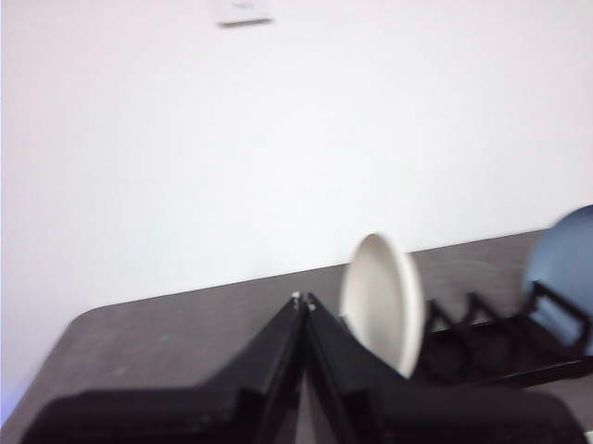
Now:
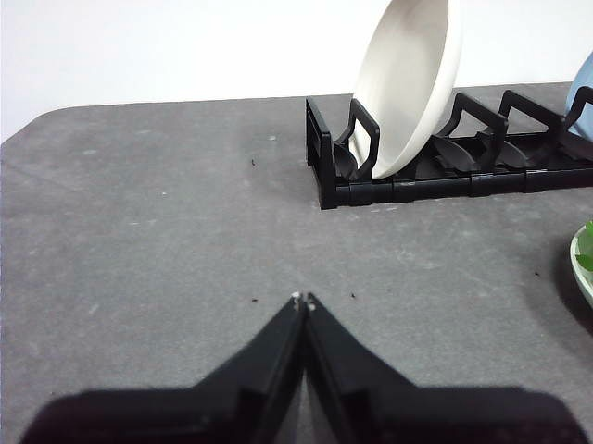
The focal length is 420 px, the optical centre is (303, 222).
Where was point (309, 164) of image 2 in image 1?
hidden
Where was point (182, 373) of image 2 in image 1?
out of view
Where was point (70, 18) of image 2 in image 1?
[99, 239]
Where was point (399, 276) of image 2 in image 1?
out of view
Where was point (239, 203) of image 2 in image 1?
hidden
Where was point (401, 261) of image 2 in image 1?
out of view
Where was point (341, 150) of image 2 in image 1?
hidden
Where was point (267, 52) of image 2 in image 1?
[266, 241]
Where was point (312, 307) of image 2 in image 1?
on the gripper
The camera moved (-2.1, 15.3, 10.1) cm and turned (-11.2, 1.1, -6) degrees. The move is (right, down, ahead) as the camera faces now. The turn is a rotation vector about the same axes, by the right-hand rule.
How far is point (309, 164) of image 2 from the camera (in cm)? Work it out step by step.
Match in image 1: hidden, so can't triangulate
Depth by eye ~ 50.2 cm
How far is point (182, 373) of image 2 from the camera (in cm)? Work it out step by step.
Match in image 1: out of view, so can't triangulate
Depth by eye ~ 25.4 cm
